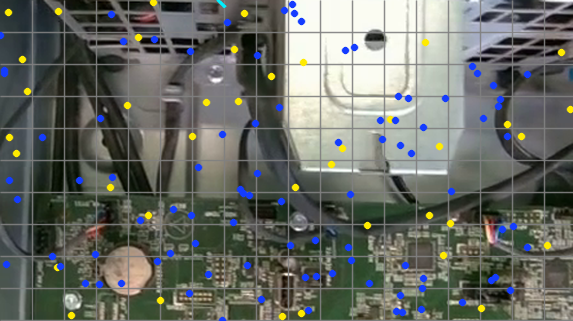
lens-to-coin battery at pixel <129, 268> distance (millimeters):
212
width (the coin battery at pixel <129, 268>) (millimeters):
22
